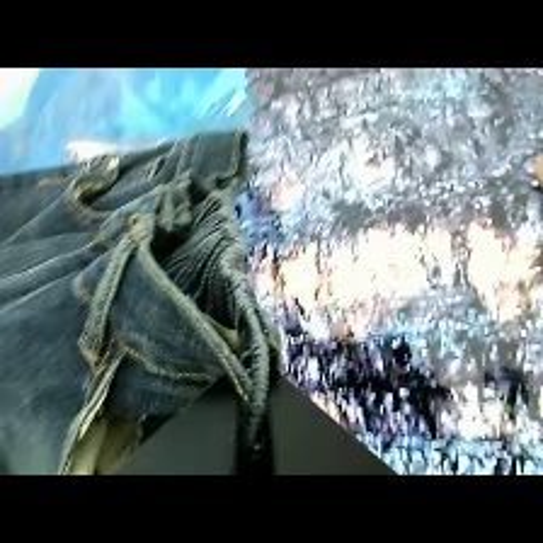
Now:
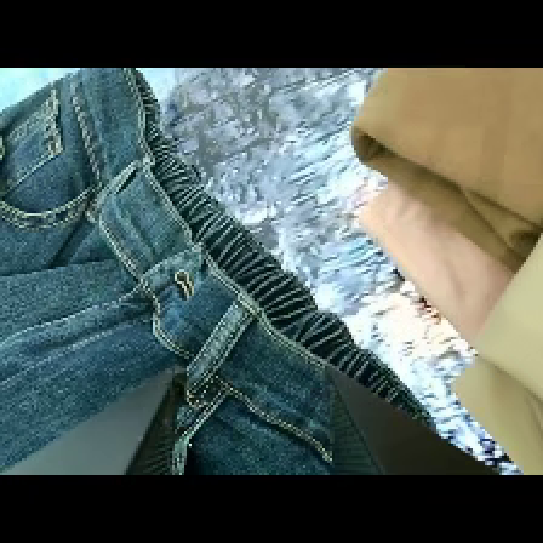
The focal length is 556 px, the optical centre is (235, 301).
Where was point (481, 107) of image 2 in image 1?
out of view
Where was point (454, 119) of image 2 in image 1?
out of view
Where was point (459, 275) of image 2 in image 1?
out of view
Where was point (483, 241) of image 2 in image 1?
out of view
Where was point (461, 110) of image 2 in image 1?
out of view
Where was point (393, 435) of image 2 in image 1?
on the gripper
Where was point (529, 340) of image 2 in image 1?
out of view
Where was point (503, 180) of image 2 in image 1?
out of view
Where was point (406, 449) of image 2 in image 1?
on the gripper
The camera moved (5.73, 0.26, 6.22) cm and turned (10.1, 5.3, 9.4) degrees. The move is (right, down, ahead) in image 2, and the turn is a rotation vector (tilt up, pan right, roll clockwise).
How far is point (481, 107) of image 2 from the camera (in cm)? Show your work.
In image 1: out of view, so can't triangulate
Estimated depth: about 21.7 cm
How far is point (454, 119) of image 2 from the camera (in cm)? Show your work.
In image 1: out of view, so can't triangulate
Estimated depth: about 22.0 cm
